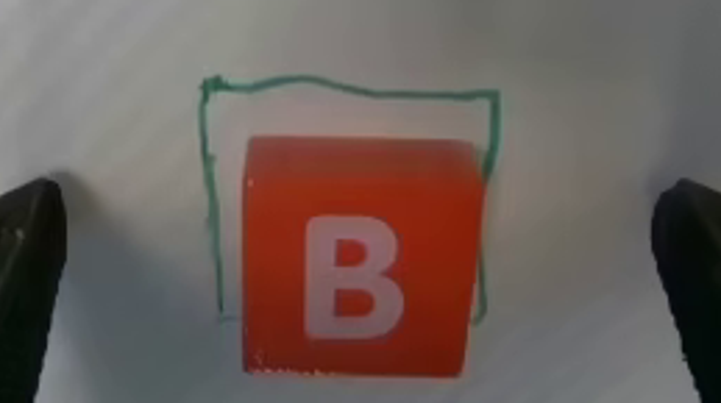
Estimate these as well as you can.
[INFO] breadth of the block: 30 mm.
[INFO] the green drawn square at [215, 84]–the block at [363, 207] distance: 27 mm.
